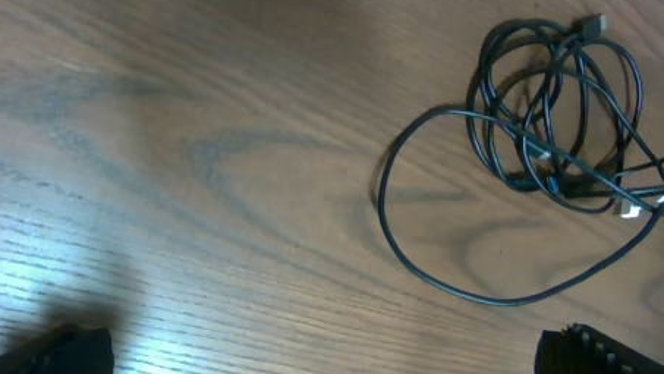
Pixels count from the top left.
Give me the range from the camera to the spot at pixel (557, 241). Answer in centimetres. about 41.3 cm
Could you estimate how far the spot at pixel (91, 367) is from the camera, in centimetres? about 8.9 cm
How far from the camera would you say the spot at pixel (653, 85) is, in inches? about 17.5 in
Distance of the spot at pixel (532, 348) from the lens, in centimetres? about 41.2 cm
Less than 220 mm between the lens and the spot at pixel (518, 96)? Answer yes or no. no
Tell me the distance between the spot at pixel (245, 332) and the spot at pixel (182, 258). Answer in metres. about 0.065 m
